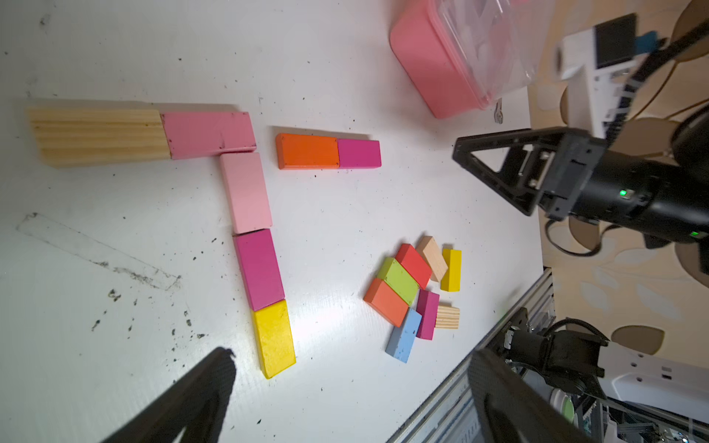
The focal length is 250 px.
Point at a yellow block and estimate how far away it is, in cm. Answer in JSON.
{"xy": [271, 323], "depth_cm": 21.5}
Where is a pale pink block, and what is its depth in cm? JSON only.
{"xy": [203, 134], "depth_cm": 18.6}
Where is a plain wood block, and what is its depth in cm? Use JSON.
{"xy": [82, 137], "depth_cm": 14.9}
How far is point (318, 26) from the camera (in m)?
0.261
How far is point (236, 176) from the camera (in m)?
0.200
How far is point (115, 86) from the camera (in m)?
0.168
